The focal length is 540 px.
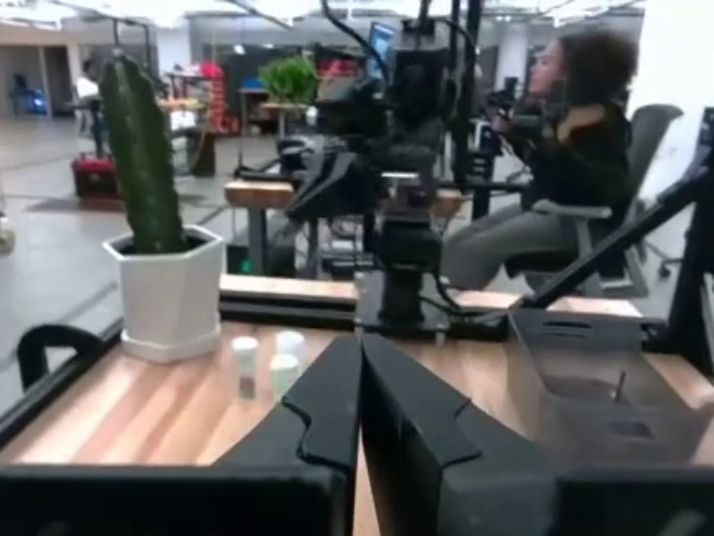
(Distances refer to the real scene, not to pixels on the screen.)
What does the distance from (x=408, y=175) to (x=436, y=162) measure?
0.031 metres

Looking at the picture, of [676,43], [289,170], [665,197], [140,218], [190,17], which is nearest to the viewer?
[140,218]

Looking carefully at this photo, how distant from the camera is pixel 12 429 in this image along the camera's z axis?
0.493 metres

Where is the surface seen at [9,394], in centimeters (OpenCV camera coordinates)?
(-137.6, 50.2, 200.2)

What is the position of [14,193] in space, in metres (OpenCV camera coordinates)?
(-3.294, -0.714, 4.872)

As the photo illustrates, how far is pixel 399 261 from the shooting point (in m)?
0.728

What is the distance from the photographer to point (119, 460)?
47.4 cm

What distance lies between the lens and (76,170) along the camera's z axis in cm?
487.8

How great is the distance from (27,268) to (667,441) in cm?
379.4

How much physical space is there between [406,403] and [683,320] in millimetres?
754

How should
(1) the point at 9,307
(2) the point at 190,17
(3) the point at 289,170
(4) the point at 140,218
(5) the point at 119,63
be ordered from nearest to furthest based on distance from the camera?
(5) the point at 119,63
(4) the point at 140,218
(3) the point at 289,170
(1) the point at 9,307
(2) the point at 190,17

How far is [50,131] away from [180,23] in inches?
76.19

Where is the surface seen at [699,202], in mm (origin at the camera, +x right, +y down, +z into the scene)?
(407, -79, 662)

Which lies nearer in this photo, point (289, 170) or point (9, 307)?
point (289, 170)

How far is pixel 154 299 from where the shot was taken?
0.616m

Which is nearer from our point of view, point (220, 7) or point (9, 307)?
point (9, 307)

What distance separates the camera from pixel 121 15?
4.345m

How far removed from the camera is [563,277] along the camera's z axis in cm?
71.4

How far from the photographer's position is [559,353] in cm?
65.6

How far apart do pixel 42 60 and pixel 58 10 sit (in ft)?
1.711

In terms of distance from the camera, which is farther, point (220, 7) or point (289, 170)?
point (220, 7)

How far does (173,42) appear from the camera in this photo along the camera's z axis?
4.580 m

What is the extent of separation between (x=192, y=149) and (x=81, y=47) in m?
1.302
